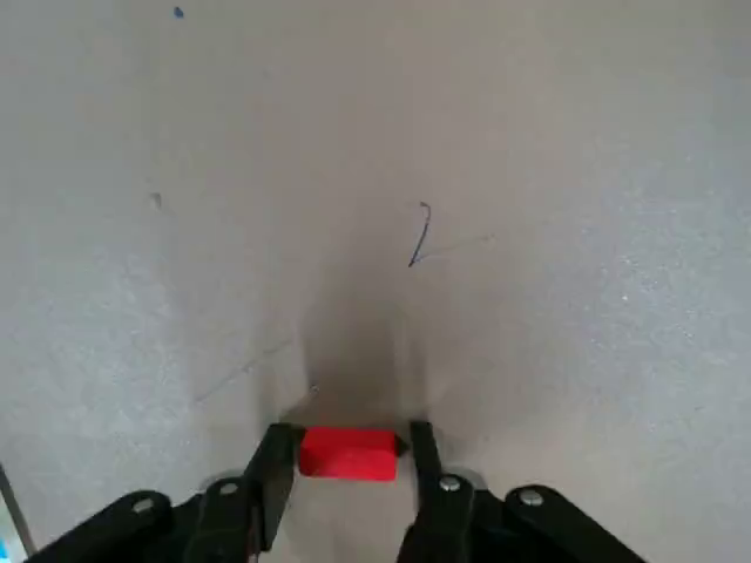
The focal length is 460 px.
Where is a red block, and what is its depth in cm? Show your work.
Position in the image: (356, 454)
Edge pixels: (299, 451), (395, 456)
Size in the image = √((395 − 299)² + (456 − 451)²) = 96 px
Actual size ≈ 3.1 cm
Depth = focal length × actual size ÷ size in the image = 460 × 3.1 ÷ 96 = 14.9 cm
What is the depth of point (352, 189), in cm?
13.8
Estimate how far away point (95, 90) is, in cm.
13.8
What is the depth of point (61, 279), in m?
0.15
